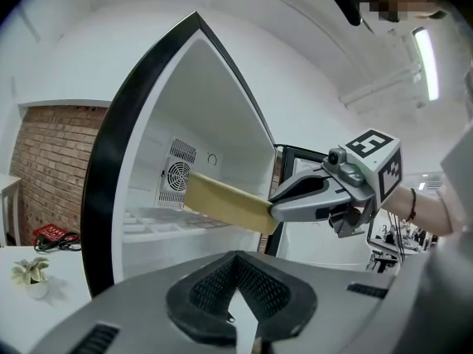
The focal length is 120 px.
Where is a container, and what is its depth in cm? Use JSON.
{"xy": [224, 203], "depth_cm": 16.1}
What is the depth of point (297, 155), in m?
0.37
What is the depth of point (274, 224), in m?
0.17
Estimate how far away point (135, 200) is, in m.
0.24
